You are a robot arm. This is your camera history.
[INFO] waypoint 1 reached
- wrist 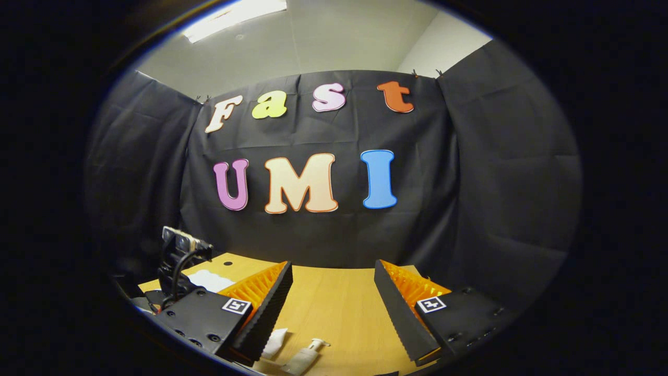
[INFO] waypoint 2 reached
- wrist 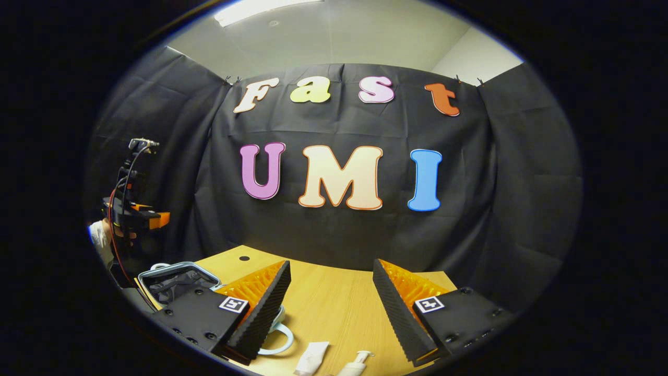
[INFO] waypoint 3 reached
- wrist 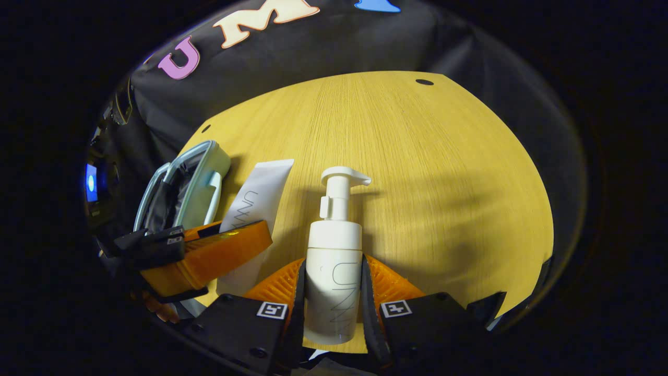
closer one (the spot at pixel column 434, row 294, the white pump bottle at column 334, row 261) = the spot at pixel column 434, row 294
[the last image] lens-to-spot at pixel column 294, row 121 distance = 34.6cm
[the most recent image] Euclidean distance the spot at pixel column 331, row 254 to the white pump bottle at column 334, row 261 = 0.6cm
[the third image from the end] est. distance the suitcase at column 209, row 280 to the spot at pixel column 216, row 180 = 69.1cm
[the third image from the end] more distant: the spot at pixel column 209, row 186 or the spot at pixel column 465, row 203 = the spot at pixel column 209, row 186
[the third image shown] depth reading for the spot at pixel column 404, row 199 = 19.6cm
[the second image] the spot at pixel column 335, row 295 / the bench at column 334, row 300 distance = 3.5cm
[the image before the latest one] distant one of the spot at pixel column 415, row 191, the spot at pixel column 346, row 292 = the spot at pixel column 415, row 191
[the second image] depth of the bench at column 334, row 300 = 48.8cm
